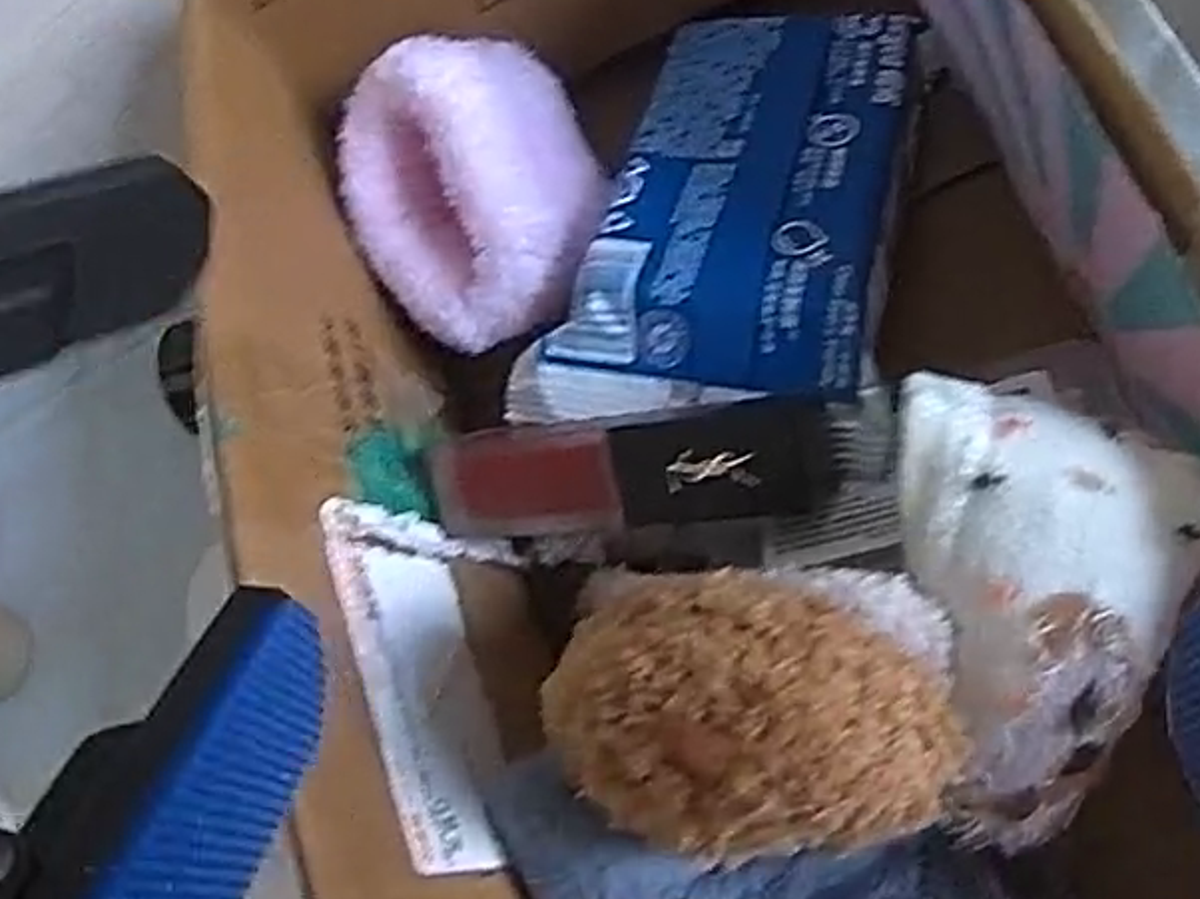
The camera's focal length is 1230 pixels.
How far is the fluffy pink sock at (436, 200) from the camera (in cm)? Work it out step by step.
Real size ≈ 5.5 cm
Endpoints: (353, 238), (582, 134)
Apparent size = √((582 - 353)² + (238 - 134)²) = 252 px
Distance from the camera = focal length × real size / apparent size = 1230 × 5.5 / 252 = 26.8 cm
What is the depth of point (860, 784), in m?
0.138
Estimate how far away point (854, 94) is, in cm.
25.4
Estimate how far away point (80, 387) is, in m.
0.318
